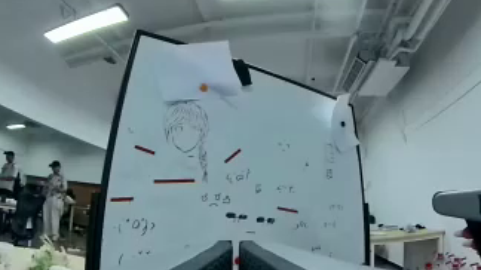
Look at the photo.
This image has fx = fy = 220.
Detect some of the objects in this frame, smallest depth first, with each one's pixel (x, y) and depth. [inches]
white paper sheet: [199, 70]; 30.4 in
whiteboard: [263, 163]; 32.5 in
white paper sheet: [343, 135]; 43.3 in
ceiling light: [115, 14]; 75.6 in

